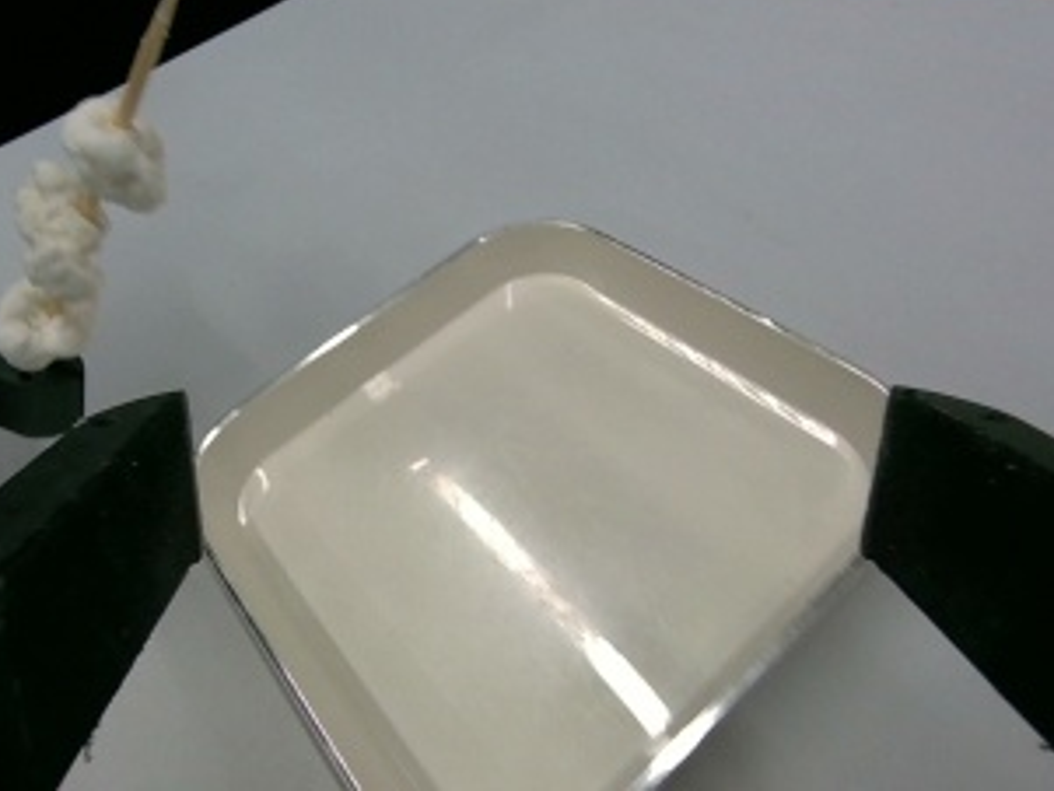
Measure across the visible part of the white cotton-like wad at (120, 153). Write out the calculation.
Real span ≈ 1.6 cm
Endpoints: (90, 184), (147, 127)
Apparent span = √((147 - 90)² + (184 - 127)²) = 81 px
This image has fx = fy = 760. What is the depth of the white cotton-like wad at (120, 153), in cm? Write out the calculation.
Depth = focal length × real span / apparent span = 760 × 1.6 / 81 = 15.0 cm
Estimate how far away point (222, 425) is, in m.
0.225
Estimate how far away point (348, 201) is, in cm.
32.5
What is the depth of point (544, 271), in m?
0.258
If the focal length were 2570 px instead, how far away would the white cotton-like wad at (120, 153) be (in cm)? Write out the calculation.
Depth = focal length × real span / apparent span = 2570 × 1.6 / 81 = 50.8 cm
